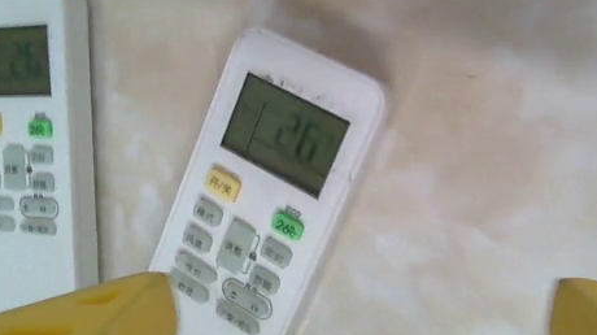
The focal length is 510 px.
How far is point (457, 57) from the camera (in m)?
0.16
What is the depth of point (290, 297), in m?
0.17
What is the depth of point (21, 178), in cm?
19.4
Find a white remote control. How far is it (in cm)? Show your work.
Position in the image: (293, 120)
Endpoints: (176, 195), (320, 259)
Span in the image = sqrt((320 - 176)^2 + (259 - 195)^2) = 158 px
Physical span: about 5.4 cm
Distance = focal length * physical span / span in the image = 510 * 5.4 / 158 = 17.4 cm
